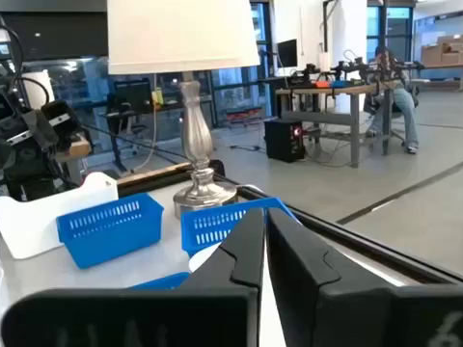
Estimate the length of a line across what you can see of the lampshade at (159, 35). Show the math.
Real span: about 22.2 cm
Edge pixels: (108, 37), (253, 33)
Span in pixels = sqrt((253 - 108)^2 + (37 - 33)^2) = 145 px
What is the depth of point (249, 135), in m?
5.17
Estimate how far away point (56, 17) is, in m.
3.53
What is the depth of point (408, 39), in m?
4.66
